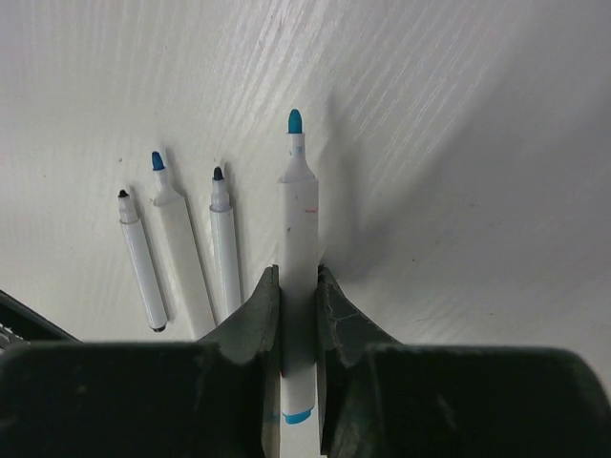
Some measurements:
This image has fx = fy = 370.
Distance, the spot at <501, 43> to the spot at <403, 260> (inches)? 2.8 inches
Report the point-to-point distance between the spot at <55, 136> and the spot at <201, 247>. In inches, please. 3.1 inches
Can you see whether the spot at <403, 260> or the spot at <55, 136> is farther from the camera? the spot at <55, 136>
The spot at <501, 43> — depth (inches)? 3.6 inches
I'd like the distance from the camera to the spot at <391, 17>. In inches, please. 3.8 inches
What's the distance from my viewpoint to the spot at <428, 52> (inches)? 3.8 inches
